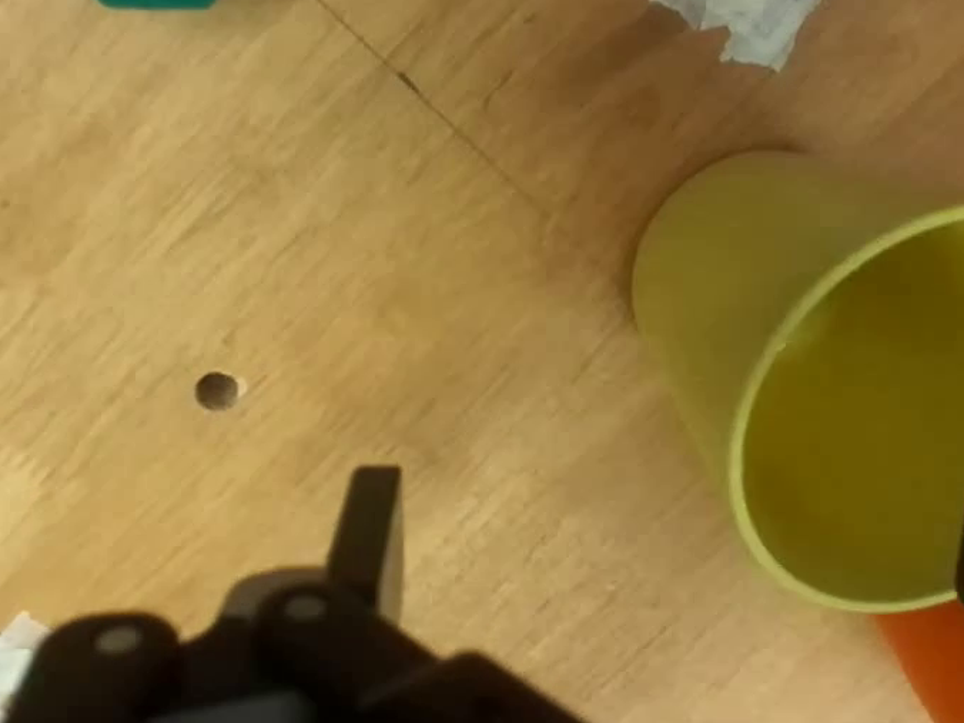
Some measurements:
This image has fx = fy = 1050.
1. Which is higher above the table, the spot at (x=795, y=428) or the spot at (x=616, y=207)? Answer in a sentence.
Of the spot at (x=795, y=428) and the spot at (x=616, y=207), the spot at (x=795, y=428) is higher.
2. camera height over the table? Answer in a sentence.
The camera is 22 cm above the table.
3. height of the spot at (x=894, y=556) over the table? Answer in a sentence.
Relative to the table, the height of the spot at (x=894, y=556) is 7 cm.
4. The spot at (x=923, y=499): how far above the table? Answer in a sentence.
Relative to the table, the height of the spot at (x=923, y=499) is 7 cm.
